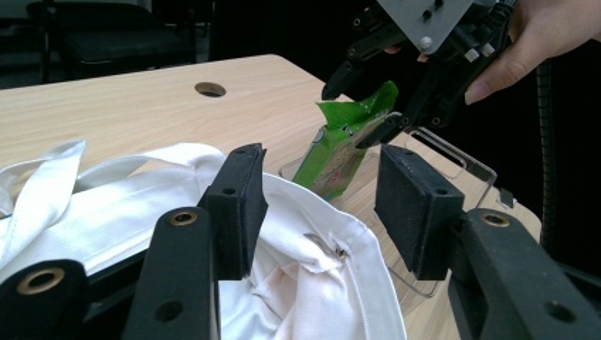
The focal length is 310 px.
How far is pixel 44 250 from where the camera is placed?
0.164 metres

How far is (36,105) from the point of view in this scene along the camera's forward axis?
354 mm

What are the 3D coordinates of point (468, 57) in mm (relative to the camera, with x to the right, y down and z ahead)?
(106, -70, 191)

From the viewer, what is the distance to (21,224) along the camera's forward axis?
155 mm

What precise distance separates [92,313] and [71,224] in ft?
0.484

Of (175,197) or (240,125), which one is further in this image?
(240,125)

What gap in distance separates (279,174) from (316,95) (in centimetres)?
26.2

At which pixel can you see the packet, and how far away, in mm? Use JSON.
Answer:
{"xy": [333, 152], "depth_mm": 238}

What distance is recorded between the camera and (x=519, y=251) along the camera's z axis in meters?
0.061

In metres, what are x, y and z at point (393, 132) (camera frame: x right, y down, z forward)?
(0.073, -0.029, 0.238)

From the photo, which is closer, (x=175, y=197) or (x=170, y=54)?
(x=175, y=197)

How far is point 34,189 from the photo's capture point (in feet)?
0.584

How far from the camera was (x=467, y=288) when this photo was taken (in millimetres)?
72

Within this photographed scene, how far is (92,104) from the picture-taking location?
384mm

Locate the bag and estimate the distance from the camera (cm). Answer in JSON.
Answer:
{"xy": [141, 191], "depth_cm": 20.1}

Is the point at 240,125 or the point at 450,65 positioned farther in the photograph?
the point at 240,125

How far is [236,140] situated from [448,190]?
1.178ft

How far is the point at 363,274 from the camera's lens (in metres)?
0.203

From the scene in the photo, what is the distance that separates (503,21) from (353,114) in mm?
110
